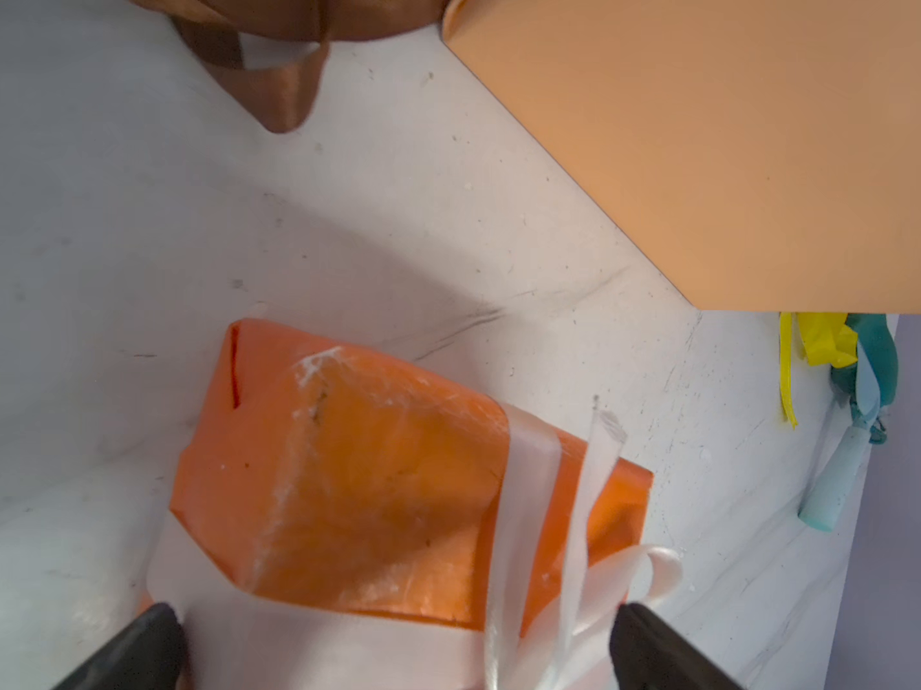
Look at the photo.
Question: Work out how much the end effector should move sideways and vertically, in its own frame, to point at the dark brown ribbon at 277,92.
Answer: Left: 4 centimetres / up: 10 centimetres

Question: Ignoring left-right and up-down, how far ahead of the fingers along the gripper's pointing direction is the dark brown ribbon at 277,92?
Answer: 9 centimetres

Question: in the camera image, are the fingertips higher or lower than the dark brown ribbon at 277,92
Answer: Lower

